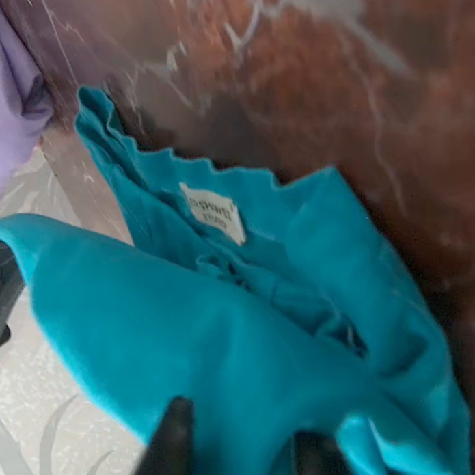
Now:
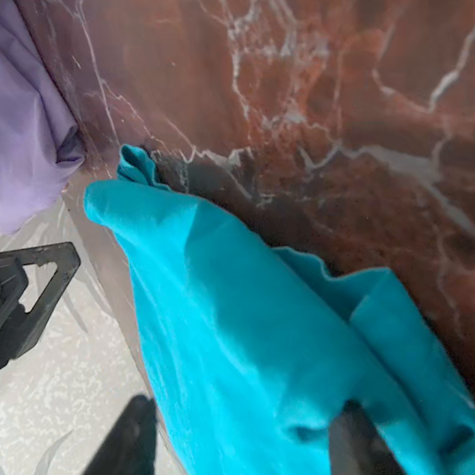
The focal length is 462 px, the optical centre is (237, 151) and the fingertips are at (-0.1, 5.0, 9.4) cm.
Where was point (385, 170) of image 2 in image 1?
[308, 20]
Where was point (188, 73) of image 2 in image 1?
out of view
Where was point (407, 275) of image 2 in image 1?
[344, 154]
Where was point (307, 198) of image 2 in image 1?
[241, 86]
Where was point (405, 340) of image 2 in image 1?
[346, 248]
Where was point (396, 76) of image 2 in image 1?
out of view
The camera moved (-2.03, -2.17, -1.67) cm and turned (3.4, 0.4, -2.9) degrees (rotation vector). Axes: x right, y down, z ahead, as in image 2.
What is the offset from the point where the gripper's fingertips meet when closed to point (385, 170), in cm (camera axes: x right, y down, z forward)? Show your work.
In image 1: (308, 20)
Lens distortion: small
With the camera's turn undone = (308, 20) rotated by (-3.4, -0.4, 2.9) degrees = (309, 53)
Shift in y = 53 - 170 = -117 px
Pixels from centre = 53 - 151 = -98 px
Depth = (focal length * move down - pixels from centre * move ahead) / shift = (462 * (-2.17) - (-98) * (-1.67)) / (-117) = (-1002.54 - 163.66) / (-117) = -1166.2 / (-117) = 10.0 cm
Right of the camera = (x - centre x) * depth / focal length = (385 - 237) * 10.0 / 462 = 3.2 cm
Down from the camera = (y - centre y) * depth / focal length = (170 - 151) * 10.0 / 462 = 0.4 cm
From the fingertips = (right, down, depth) - fingertips = (3.2, 0.4, 10.0) - (-0.1, 5.0, 9.4) = (3.3, -4.6, 0.6) cm
Would closing now pinch that exact spot? no
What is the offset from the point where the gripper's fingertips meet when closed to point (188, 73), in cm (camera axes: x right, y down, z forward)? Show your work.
In image 1: out of view, so can't triangulate
Depth by eye ~ 17.3 cm
Right of the camera ~ -1.8 cm
Down from the camera ~ -2.7 cm
From the fingertips = (right, down, depth) - fingertips = (-1.8, -2.7, 17.3) - (-0.1, 5.0, 9.4) = (-1.7, -7.7, 7.9) cm
Would closing now pinch that exact spot? no
